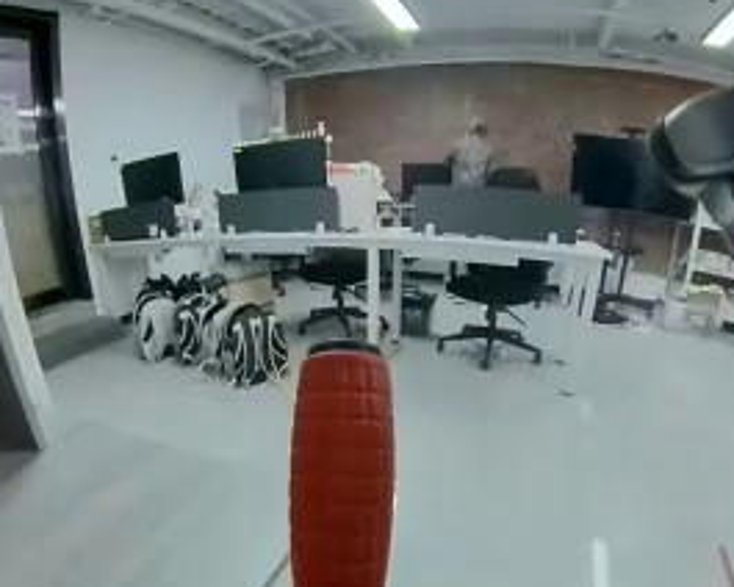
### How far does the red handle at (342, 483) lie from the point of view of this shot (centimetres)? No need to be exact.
About 9 cm

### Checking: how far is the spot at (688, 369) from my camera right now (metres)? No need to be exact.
About 2.69 m

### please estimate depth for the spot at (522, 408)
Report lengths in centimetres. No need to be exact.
About 202 cm

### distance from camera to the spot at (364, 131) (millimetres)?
About 4837 mm

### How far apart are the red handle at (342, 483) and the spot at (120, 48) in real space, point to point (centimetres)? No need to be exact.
About 432 cm

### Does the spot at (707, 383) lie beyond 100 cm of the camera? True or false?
True

